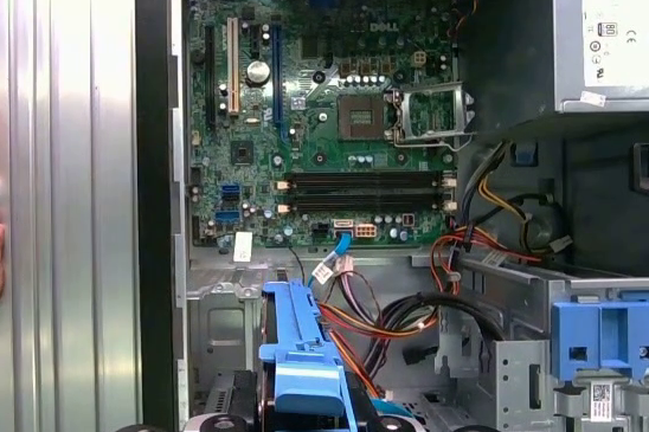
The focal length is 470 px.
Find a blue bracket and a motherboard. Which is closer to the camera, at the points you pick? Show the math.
Blue bracket: pixel (595, 335), depth ≈ 27.8 cm
Motherboard: pixel (310, 152), depth ≈ 43.2 cm
Depths: 27.8 < 43.2
Answer: blue bracket
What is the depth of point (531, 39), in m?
0.316
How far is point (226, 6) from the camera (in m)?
0.430
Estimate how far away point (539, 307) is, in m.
0.299
